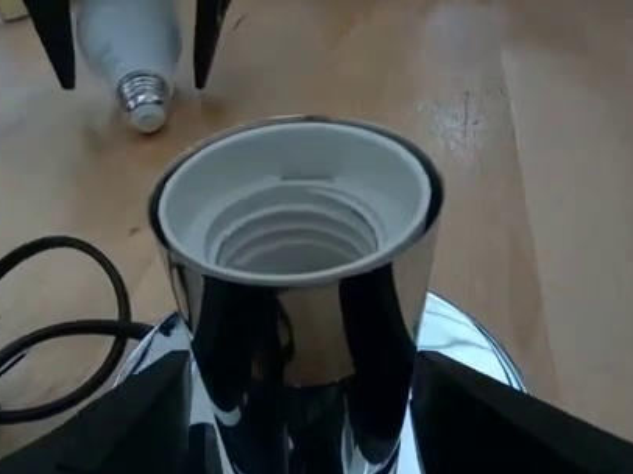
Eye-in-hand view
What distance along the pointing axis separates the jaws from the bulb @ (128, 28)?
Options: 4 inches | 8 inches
8 inches
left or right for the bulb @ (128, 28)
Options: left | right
left
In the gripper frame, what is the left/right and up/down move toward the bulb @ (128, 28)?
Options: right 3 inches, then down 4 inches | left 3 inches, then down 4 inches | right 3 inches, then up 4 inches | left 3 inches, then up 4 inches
left 3 inches, then up 4 inches
